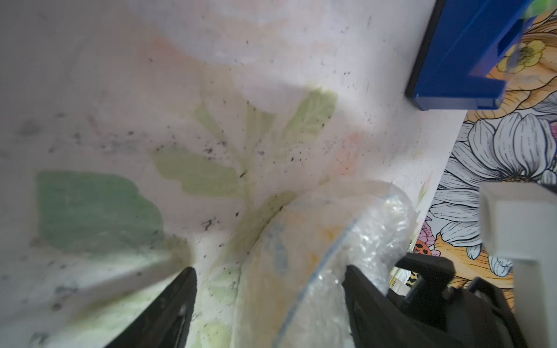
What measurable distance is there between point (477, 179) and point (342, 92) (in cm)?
56.6

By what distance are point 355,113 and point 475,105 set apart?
0.418 ft

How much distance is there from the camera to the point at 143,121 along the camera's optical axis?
0.069 meters

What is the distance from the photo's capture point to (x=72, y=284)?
7.1 centimetres

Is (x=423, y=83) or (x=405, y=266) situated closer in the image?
(x=405, y=266)

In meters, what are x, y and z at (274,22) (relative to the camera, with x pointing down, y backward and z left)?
(-0.062, -0.087, -0.001)

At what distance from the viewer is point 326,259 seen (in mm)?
87

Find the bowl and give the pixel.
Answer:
(280, 249)

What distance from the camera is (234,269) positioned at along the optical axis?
0.120 meters

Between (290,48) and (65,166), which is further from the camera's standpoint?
(290,48)

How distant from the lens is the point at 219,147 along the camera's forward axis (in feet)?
0.294

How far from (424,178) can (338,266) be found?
0.365 m

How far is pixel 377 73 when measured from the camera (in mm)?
151

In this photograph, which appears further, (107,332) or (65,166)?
(107,332)

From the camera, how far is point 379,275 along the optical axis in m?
0.110

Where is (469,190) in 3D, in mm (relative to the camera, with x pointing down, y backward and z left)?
(51, -482, -487)

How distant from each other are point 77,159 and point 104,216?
21 mm

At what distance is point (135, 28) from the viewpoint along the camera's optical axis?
61 millimetres
